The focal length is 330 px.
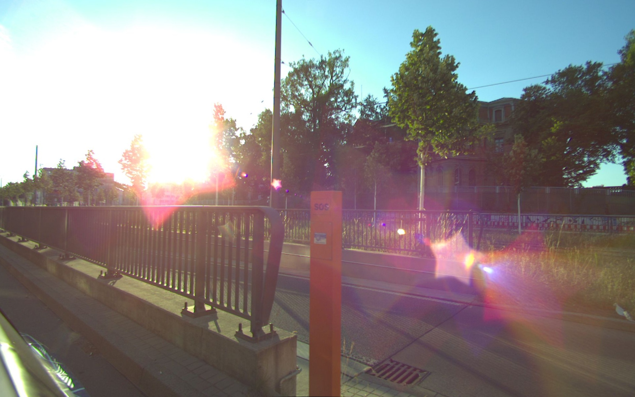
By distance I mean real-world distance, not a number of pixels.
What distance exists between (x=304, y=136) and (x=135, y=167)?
25965 mm

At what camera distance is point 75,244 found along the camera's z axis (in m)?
5.92

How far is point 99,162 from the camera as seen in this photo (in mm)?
29753

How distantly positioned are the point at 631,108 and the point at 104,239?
61.1 m

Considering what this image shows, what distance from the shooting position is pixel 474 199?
35.5 metres

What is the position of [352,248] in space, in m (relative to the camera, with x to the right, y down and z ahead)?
(1.25, 1.56, 10.31)

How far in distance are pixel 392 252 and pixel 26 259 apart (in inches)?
360

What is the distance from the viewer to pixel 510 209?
33.1m

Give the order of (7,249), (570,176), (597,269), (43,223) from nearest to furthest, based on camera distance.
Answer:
(597,269) → (43,223) → (7,249) → (570,176)

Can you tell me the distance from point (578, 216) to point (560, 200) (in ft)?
8.44

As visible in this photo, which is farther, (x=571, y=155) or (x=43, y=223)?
(x=571, y=155)

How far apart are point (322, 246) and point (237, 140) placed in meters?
7.76

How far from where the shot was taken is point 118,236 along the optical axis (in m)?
4.85

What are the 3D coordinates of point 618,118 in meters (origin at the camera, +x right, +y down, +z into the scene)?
(37.45, -9.39, 40.42)

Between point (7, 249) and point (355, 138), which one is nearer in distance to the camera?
point (7, 249)

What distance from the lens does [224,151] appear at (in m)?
15.3

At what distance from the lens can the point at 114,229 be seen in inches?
184

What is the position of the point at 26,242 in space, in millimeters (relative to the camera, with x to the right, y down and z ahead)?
(-8330, 1267, 9615)

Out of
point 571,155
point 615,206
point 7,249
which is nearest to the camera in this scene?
point 7,249

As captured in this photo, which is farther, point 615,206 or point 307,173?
point 307,173

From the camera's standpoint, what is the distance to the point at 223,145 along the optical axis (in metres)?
15.9

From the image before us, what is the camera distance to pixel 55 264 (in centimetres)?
615

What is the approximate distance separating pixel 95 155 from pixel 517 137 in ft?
110
